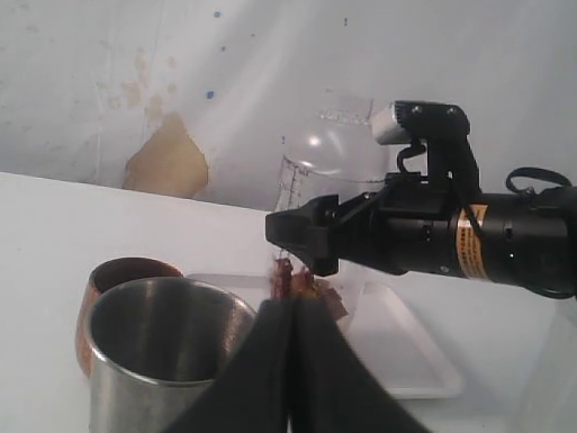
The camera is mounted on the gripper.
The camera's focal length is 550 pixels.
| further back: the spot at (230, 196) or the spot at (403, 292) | The spot at (230, 196). |
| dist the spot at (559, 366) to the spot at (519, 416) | 0.09m. |
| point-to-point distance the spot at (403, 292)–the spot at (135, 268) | 0.33m. |
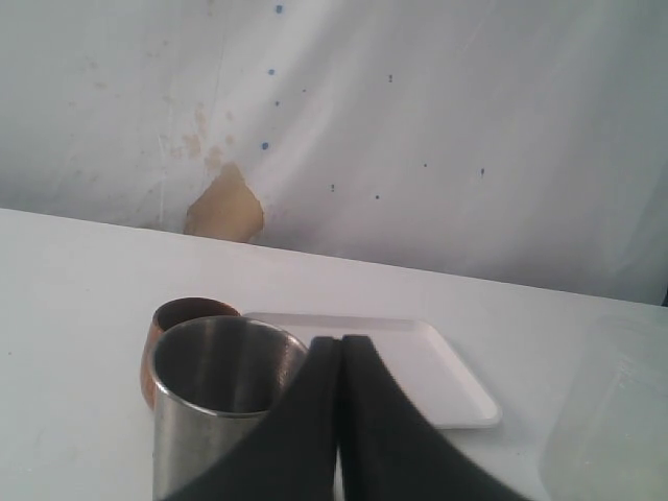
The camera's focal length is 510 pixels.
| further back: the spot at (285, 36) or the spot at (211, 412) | The spot at (285, 36). |
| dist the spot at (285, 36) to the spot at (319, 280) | 0.34m. |
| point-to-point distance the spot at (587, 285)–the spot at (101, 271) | 0.78m. |
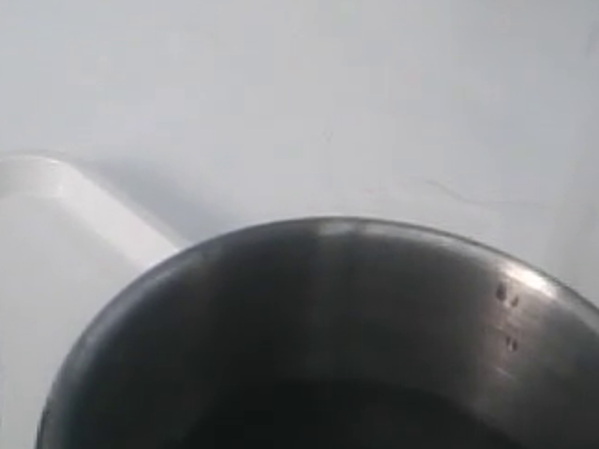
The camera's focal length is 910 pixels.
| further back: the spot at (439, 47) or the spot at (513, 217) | The spot at (439, 47). |
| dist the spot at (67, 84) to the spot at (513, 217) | 0.23m. |
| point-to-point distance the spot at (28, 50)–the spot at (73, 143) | 0.10m. |
